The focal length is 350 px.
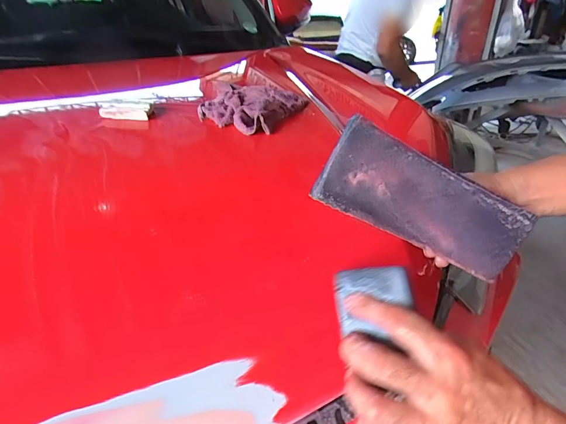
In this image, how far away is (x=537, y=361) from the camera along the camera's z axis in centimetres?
120.3

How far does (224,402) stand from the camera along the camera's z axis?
28.2 centimetres

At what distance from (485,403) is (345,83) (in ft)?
4.06

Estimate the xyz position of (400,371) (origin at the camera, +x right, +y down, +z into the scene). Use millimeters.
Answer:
(85, 117, 257)

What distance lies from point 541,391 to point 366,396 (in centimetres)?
123.8

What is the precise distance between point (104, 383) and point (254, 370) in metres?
0.11

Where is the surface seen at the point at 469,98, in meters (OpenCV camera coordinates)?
(0.949, -0.580, 1.796)

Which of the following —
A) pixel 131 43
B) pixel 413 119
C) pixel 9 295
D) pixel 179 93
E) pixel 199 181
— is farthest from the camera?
pixel 179 93

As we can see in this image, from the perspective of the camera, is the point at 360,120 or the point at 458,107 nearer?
the point at 360,120

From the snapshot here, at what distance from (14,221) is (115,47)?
27.57 inches

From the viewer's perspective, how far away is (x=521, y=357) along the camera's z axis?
1.23 m

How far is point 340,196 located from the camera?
336 millimetres

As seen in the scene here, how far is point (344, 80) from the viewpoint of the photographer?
4.308 feet

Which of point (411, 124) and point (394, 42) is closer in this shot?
point (411, 124)

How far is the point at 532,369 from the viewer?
3.902 ft

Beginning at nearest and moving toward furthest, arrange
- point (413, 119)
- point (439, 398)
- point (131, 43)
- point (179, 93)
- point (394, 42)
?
point (439, 398)
point (131, 43)
point (413, 119)
point (179, 93)
point (394, 42)

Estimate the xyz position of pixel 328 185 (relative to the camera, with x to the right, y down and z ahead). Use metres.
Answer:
(0.043, -0.025, 0.331)

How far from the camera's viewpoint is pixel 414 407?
0.26m

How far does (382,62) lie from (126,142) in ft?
5.10

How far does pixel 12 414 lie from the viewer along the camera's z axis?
24.2 cm

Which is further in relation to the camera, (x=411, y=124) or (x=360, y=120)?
(x=411, y=124)

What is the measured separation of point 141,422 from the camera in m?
0.26

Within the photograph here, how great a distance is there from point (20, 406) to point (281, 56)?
1.04 meters
